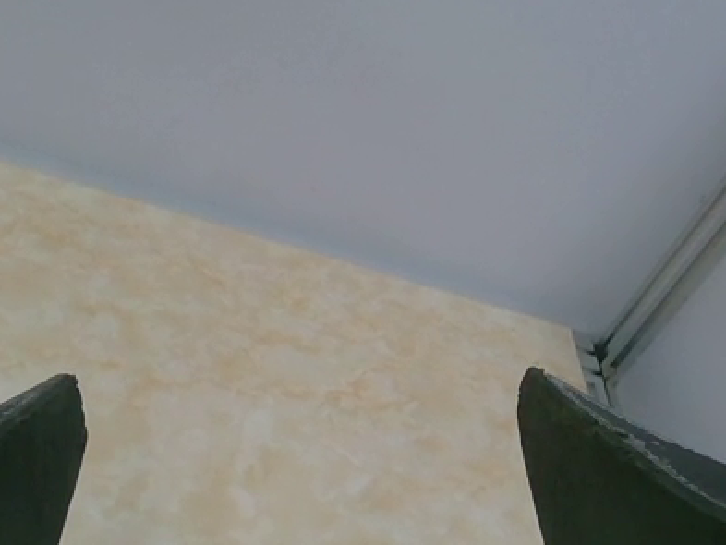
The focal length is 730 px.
**Question:** what depth is the surface at x=632, y=141 at
**Answer:** About 25.2 inches.

**Question:** what depth is the surface at x=457, y=163 at
**Answer:** About 26.0 inches.

**Question:** what depth is the surface at x=200, y=468 at
**Answer:** About 18.9 inches.

**Question:** what depth is the surface at x=250, y=87 at
**Answer:** About 24.6 inches.

